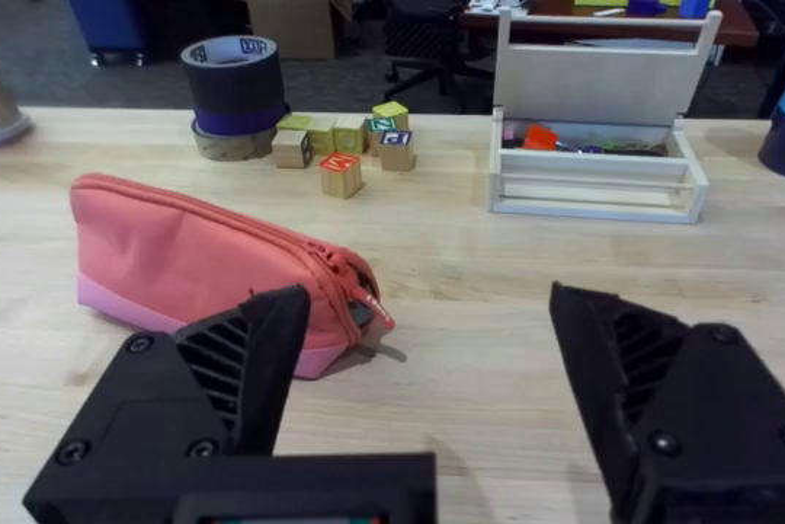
Can you tell whether the block seen at <340, 166> is broader than 1 cm? Reply YES or NO. YES
How wide is the tape roll seen at <250, 79>, so I know how far to open the claw? 8.8 cm
Camera distance of the block seen at <340, 166>? 49.3 cm
